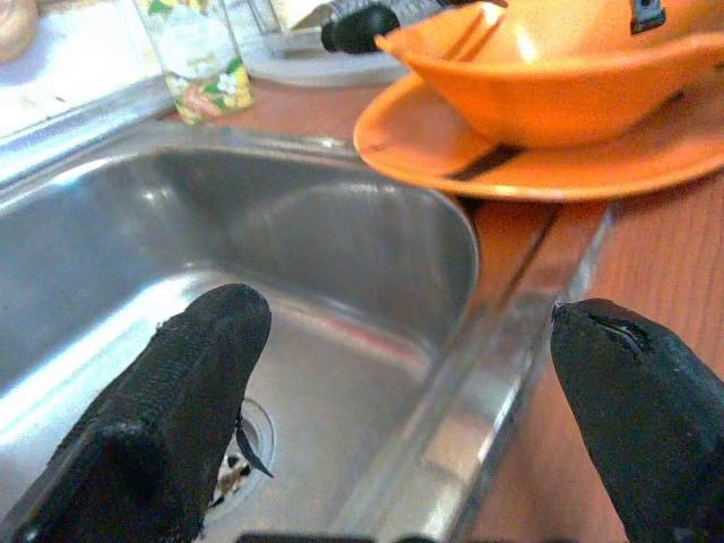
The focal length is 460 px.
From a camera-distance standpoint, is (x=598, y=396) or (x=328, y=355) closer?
(x=598, y=396)

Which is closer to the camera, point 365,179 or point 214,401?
point 214,401

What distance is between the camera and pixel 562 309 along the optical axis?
9.7cm

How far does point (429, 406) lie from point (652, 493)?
0.276ft

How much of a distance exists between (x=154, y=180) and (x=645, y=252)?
0.38 m

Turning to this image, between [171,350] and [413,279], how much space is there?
243 millimetres

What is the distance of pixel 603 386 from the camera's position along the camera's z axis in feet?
0.26

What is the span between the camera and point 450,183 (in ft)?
0.67

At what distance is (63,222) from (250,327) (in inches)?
14.70

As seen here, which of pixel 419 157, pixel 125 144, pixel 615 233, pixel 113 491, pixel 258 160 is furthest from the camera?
pixel 125 144

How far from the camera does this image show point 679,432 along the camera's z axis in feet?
0.20

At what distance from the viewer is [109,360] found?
0.41 metres

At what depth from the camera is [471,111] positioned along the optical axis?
0.23 m

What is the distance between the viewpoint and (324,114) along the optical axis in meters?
0.40

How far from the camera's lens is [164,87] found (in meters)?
0.49

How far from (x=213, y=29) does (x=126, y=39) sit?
0.14m

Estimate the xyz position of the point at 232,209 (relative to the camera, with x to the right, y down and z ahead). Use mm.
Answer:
(-120, -58, 403)

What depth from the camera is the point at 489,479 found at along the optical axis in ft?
0.42

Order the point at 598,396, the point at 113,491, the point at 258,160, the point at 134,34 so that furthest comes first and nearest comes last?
the point at 134,34 > the point at 258,160 > the point at 598,396 > the point at 113,491

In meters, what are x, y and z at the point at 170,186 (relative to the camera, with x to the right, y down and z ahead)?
(-0.177, -0.080, 0.406)

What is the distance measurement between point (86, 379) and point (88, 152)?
8.01 inches

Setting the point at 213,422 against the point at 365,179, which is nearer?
the point at 213,422

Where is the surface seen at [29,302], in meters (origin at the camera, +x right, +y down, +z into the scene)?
(-0.280, 0.023, 0.374)
